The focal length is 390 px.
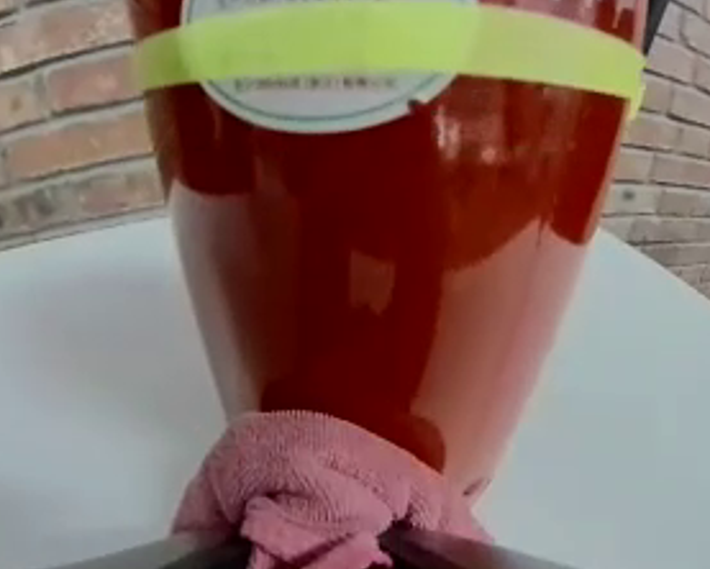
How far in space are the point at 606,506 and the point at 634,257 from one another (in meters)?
0.285

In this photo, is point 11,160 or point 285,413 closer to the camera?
point 285,413

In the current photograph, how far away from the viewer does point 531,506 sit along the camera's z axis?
15.6 centimetres

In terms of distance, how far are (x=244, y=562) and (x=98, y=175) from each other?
1.417 ft

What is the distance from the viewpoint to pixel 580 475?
169mm

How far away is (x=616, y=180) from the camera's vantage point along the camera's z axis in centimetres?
58.5

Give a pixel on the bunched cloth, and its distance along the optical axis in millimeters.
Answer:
[313,547], 77 millimeters

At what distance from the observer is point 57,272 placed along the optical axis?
1.069 ft

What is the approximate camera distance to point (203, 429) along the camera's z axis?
0.620 feet

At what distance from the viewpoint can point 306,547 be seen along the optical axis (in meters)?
0.077

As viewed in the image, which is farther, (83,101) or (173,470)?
(83,101)

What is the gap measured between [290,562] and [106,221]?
1.452ft

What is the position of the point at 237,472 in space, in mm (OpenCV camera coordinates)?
(-30, 48, 90)

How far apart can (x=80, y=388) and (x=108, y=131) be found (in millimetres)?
283

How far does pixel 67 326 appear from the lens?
0.852 ft

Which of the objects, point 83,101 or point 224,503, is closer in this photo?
point 224,503

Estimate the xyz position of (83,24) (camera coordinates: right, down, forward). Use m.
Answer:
(-0.255, -0.262, 0.296)

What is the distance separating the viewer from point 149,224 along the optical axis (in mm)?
407

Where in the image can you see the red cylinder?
(380,47)
